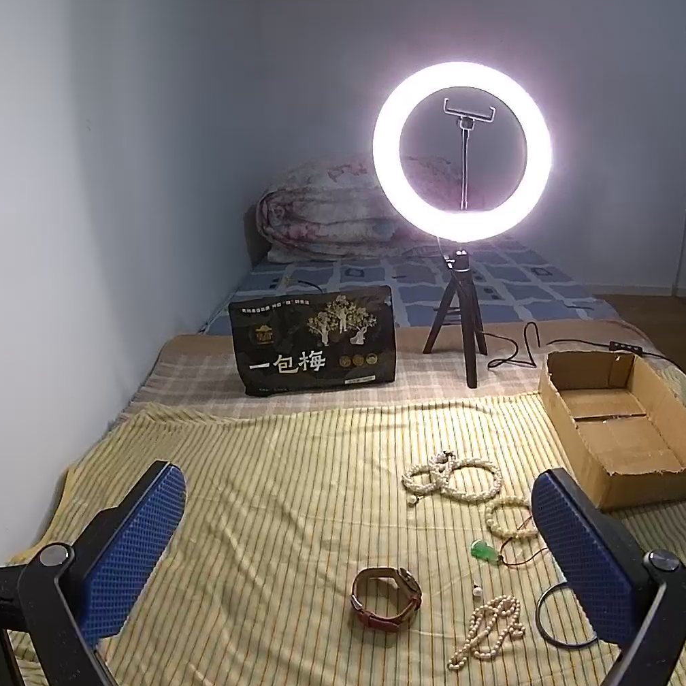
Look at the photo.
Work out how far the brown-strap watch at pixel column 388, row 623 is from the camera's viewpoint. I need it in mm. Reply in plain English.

282 millimeters or so.

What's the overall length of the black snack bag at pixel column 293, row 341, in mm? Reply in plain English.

I'd guess 234 millimeters.

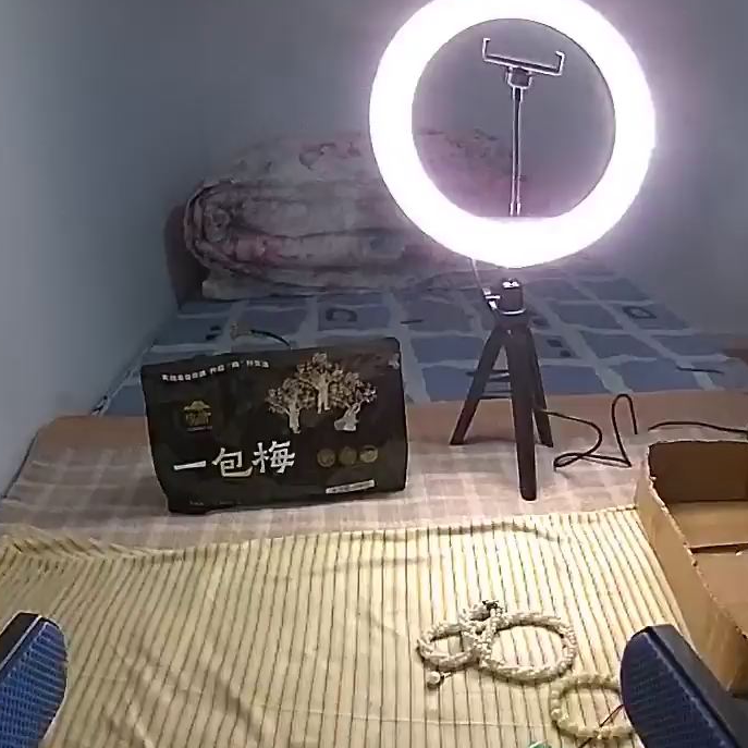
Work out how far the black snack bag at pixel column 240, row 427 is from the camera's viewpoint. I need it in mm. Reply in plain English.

604 millimeters or so.

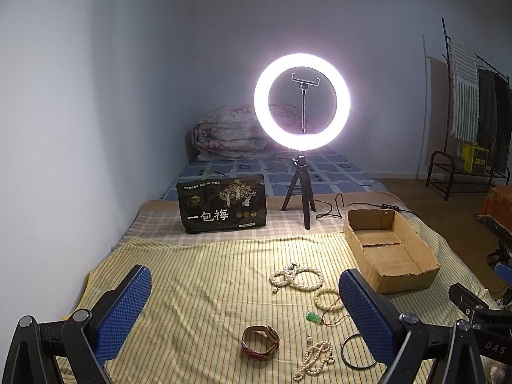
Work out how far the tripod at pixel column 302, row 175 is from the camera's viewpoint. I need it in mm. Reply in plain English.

615 millimeters or so.

